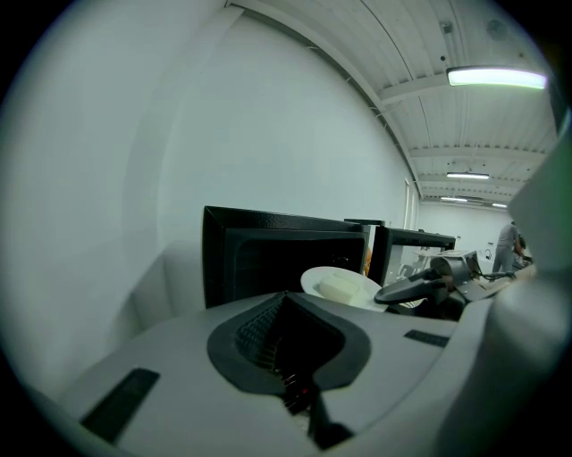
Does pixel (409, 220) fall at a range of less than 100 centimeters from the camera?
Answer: no
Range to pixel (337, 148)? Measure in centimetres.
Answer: 91.5
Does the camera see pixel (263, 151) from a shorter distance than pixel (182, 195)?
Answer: no
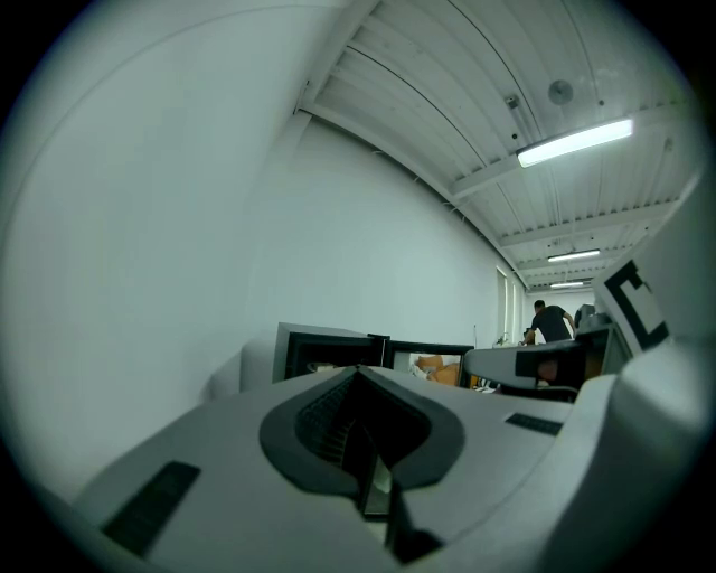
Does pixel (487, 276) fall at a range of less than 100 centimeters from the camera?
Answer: no
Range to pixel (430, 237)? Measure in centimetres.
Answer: 163.9
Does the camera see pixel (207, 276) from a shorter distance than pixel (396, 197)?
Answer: yes
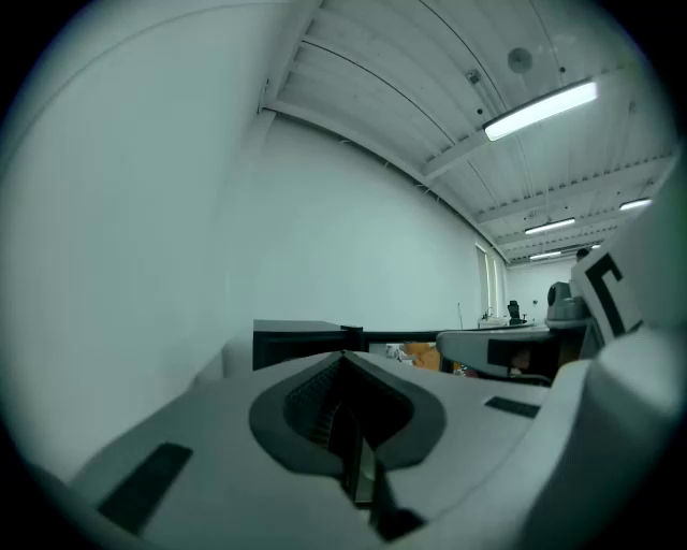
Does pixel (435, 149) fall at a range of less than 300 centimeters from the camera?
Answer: yes
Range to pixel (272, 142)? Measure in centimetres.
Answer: 98.9
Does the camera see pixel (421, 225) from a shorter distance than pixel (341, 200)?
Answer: no
